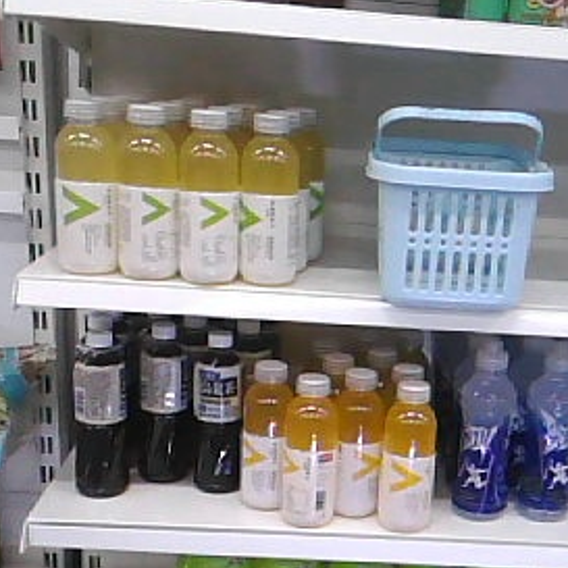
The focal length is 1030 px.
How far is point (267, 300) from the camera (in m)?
1.139
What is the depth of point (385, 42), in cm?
104.7
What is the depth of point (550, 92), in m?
1.429
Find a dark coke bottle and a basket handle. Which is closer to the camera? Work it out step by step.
Dark coke bottle: pixel (219, 404), depth ≈ 129.5 cm
Basket handle: pixel (404, 113), depth ≈ 105.2 cm
Compare the depths: 105.2 < 129.5
Closer to the camera: basket handle
